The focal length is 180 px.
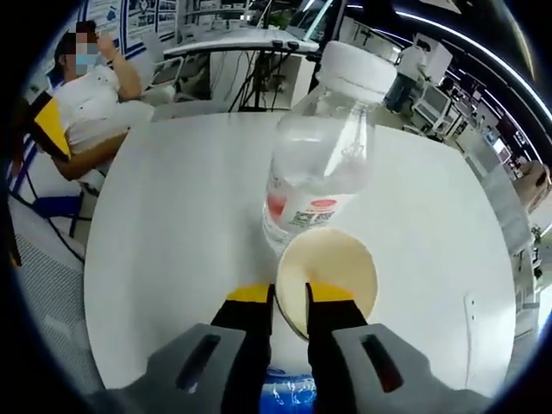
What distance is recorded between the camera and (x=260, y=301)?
8.3 centimetres

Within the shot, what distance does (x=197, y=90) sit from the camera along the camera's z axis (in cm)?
156.8

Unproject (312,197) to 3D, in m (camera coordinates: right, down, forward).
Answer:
(0.017, -0.002, 0.107)

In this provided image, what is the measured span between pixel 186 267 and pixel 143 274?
0.179ft

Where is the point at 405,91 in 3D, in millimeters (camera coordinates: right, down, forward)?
(2069, -1874, 2154)

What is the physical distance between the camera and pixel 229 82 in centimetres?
130.0

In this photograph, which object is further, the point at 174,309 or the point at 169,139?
the point at 169,139

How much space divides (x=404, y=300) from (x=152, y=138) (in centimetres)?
45.7

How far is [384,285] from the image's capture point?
6.95 inches

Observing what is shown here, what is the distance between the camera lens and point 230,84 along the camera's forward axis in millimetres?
1313

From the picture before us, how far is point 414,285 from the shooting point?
17.9cm

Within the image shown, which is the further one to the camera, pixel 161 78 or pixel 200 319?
pixel 161 78

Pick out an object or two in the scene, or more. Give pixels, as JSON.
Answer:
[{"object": "seated person", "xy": [86, 95]}, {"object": "paper cup", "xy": [328, 278]}, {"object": "water bottle", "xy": [321, 155]}]

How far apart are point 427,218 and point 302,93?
5.509 ft

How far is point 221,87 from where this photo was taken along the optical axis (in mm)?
1347

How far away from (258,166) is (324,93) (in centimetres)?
17.8

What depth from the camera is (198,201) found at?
0.650 feet

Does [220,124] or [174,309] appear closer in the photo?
[174,309]
